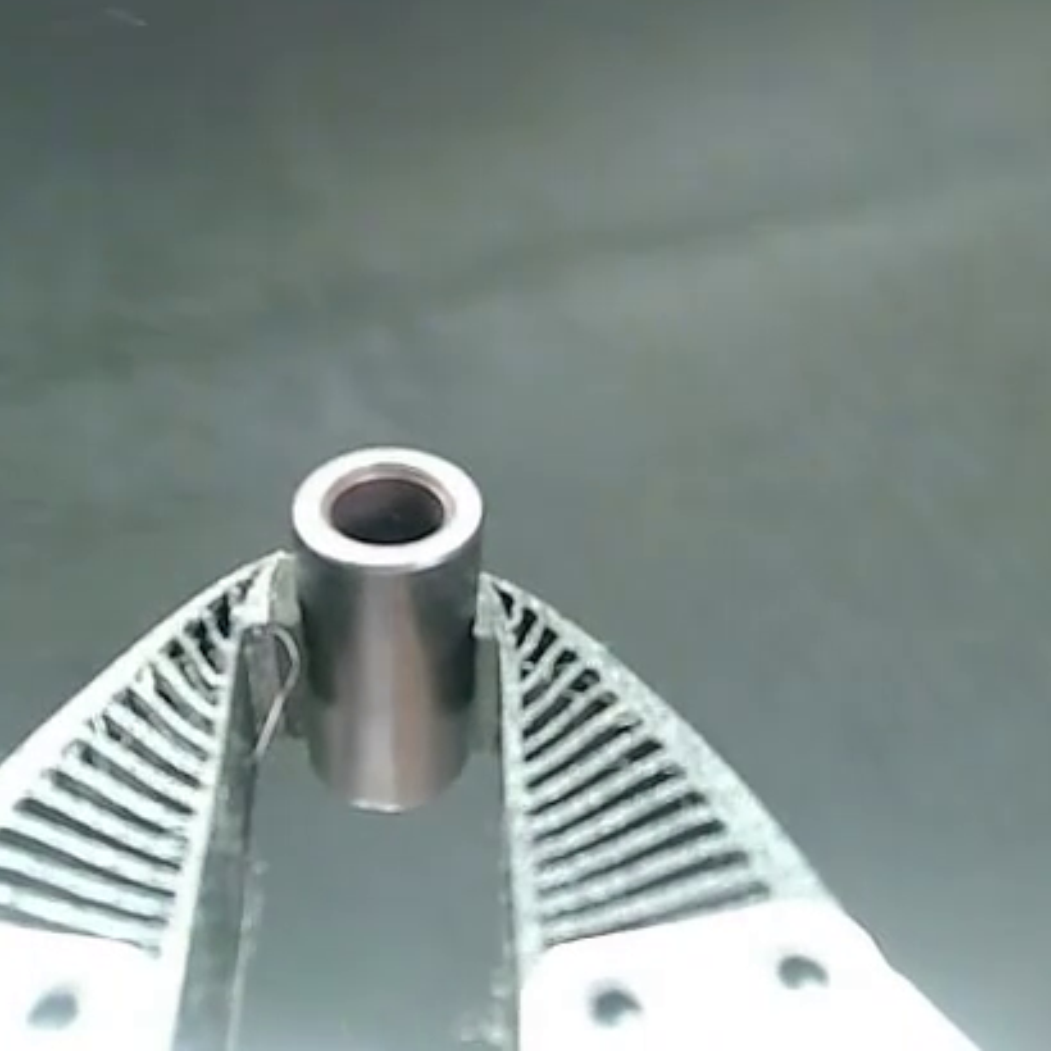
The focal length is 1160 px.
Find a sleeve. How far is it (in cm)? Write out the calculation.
Position in the image: (388, 670)
Edges: (303, 629), (475, 629)
Size in the image = 475 - 303 = 172 px
Actual size: about 1.8 cm
Depth = focal length * actual size / size in the image = 1160 * 1.8 / 172 = 12.1 cm
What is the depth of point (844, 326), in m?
0.388
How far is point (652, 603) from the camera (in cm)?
34.2
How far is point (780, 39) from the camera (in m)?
0.446
